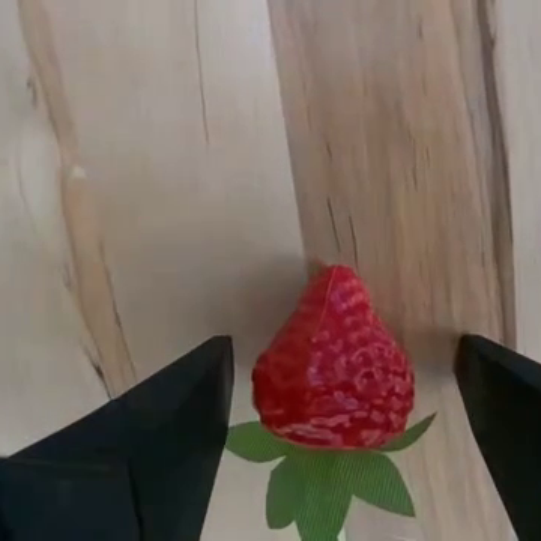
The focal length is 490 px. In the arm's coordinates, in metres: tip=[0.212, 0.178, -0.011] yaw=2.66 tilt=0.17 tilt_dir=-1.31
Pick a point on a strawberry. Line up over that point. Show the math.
Strawberry: pixel (332, 365)
Where the gripper would land: (346, 356)
Gap right in the picture ~ -0.002 m
Gap up in the picture ~ 0.006 m
Picture right, in the arm's axes = (cos(yaw), sin(yaw)) = (cos(2.66), sin(2.66)) = (-0.886, 0.463)
Picture up, in the arm's axes = (-sin(yaw), cos(yaw)) = (-0.463, -0.886)
Move = gap right * picture right + gap up * picture up = -0.002 * (-0.886, 0.463) + 0.006 * (-0.463, -0.886) = (-0.001, -0.006) m
Goal = tip + move = (0.212, 0.178) + (-0.001, -0.006) = (0.211, 0.172) m
Distance to move = sqrt((-0.001)**2 + (-0.006)**2) = 0.006 m
Lined up already (within 0.02 m)? 0.006 < 0.02, so yes
